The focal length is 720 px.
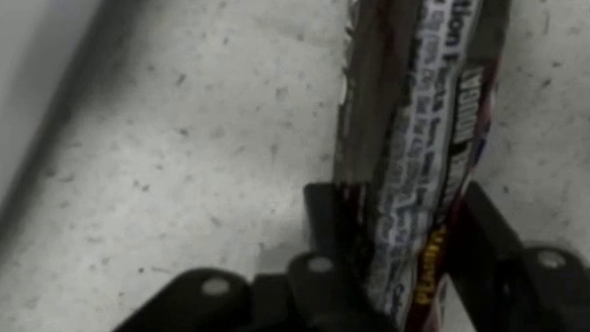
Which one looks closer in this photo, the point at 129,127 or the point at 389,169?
the point at 389,169

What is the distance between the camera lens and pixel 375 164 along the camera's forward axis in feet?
0.456

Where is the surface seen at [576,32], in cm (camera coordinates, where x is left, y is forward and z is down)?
(-6.2, 16.2, -3.0)

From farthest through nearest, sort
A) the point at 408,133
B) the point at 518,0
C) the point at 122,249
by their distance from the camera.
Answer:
the point at 122,249 → the point at 518,0 → the point at 408,133

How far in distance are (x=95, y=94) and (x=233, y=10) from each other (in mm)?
36

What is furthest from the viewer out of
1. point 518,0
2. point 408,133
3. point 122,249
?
point 122,249

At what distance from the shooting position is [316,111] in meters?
0.166

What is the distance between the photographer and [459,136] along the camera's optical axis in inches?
5.32

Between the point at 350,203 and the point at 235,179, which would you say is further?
the point at 235,179

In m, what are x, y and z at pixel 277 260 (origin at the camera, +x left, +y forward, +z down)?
(0.005, 0.182, 0.024)

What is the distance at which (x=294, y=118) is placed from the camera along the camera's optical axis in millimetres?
166

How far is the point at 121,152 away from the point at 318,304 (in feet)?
0.241

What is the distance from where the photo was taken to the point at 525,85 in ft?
0.549

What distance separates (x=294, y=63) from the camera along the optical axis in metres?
0.160

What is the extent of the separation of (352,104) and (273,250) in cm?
5.4

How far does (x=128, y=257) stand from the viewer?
0.181 metres

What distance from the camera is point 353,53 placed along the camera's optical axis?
0.141 metres

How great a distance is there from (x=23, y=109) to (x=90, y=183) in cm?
3.5

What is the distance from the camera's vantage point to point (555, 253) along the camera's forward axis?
0.129 meters

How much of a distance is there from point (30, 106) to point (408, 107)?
7.3 cm

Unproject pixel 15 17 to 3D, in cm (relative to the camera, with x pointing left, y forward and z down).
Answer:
(5.5, 13.9, -2.9)

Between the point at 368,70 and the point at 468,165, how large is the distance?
0.090 ft

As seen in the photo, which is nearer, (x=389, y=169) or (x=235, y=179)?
(x=389, y=169)
